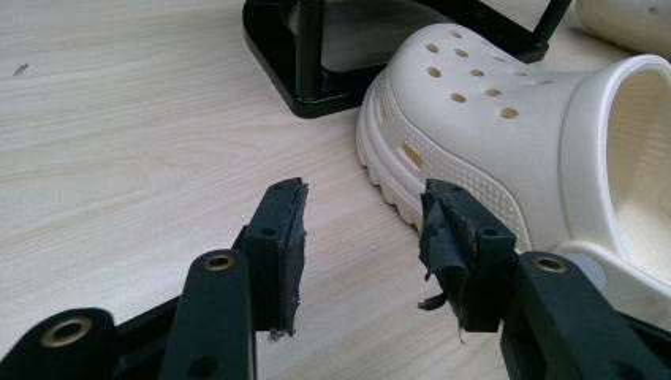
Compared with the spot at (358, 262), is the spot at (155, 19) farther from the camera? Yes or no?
yes
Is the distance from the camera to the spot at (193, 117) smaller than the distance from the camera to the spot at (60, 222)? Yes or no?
no
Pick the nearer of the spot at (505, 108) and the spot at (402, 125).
the spot at (505, 108)
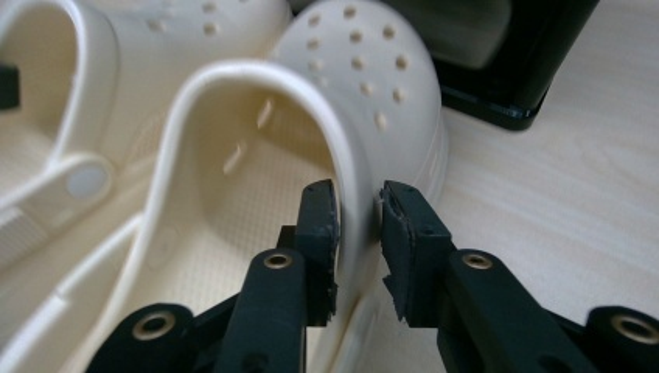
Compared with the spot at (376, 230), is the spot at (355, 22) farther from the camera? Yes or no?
yes
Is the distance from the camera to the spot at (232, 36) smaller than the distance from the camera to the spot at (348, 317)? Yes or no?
no
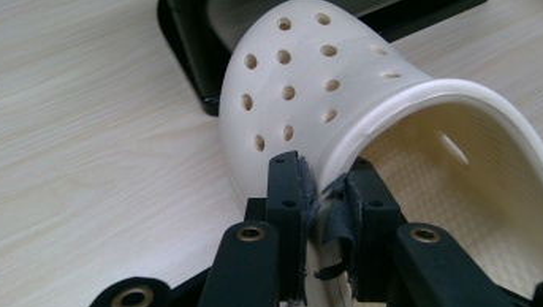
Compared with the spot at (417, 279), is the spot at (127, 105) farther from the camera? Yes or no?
yes
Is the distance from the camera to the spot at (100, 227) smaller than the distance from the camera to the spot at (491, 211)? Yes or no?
no
